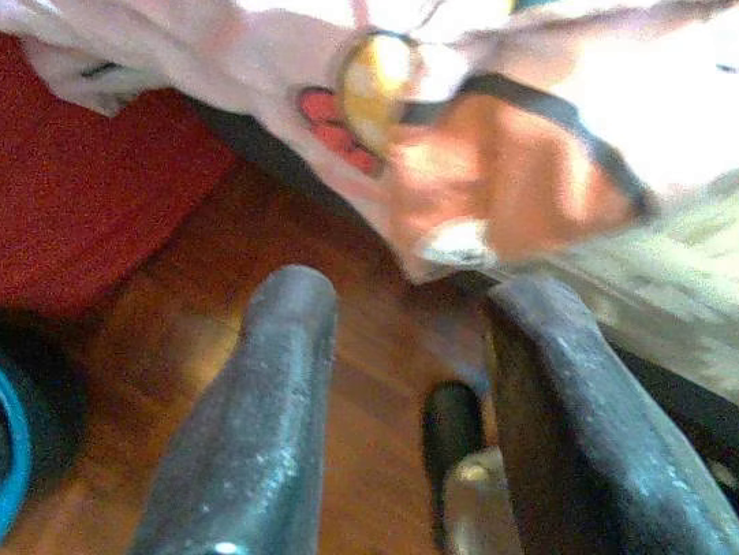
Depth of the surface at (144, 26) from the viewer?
27.3 centimetres

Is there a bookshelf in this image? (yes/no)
No

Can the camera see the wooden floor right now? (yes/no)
Yes

